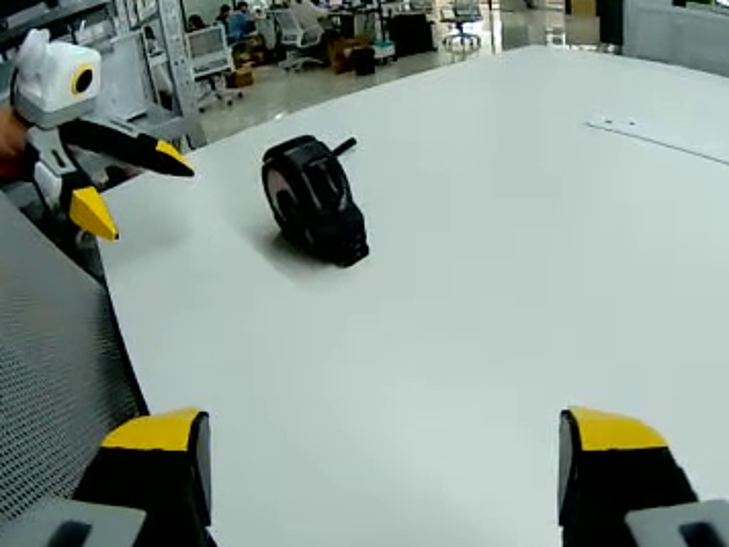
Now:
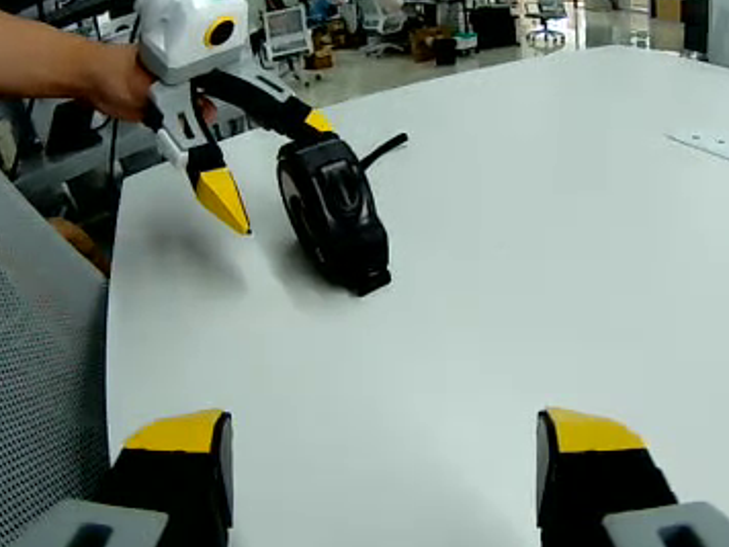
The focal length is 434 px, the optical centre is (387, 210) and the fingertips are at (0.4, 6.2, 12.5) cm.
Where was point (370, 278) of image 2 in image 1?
[354, 251]
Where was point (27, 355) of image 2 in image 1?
[48, 355]
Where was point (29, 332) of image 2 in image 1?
[46, 335]
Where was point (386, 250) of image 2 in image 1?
[363, 229]
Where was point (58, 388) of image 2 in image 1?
[84, 383]
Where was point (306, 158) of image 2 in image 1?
[294, 157]
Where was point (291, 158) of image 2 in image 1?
[280, 159]
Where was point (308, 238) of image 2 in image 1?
[294, 225]
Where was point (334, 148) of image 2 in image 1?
[316, 147]
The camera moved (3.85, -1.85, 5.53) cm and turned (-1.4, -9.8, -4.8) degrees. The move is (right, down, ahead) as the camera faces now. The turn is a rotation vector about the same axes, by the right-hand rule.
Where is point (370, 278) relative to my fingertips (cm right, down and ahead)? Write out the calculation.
In image 1: (354, 251)
Lens distortion: small
With the camera's turn undone = (354, 251) rotated by (1.4, 9.8, 4.8) degrees = (425, 241)
Parallax in x = 425 - 370 = 55 px
Pixels from centre = 425 - 387 = 38 px
Depth = (focal length * move right - pixels from centre * move ahead) / parallax = (434 * 3.85 - 38 * 5.53) / 55 = (1670.9 - 210.14) / 55 = 1460.76 / 55 = 26.6 cm
Right of the camera = (x - centre x) * depth / focal length = (370 - 387) * 26.6 / 434 = -1.0 cm
Down from the camera = (y - centre y) * depth / focal length = (278 - 210) * 26.6 / 434 = 4.2 cm
Offset = (right, down, depth) - fingertips = (-1.0, 4.2, 26.6) - (0.4, 6.2, 12.5) = (-1.4, -2.0, 14.1) cm
Between the fingers? no
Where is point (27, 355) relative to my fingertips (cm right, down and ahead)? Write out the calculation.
In image 1: (48, 355)
Lens distortion: too large to triangulate
Depth: about 18.8 cm
Right of the camera: about -22.3 cm
Down from the camera: about 9.0 cm
Offset = (right, down, depth) - fingertips = (-22.3, 9.0, 18.8) - (0.4, 6.2, 12.5) = (-22.7, 2.8, 6.3) cm
Between the fingers? no
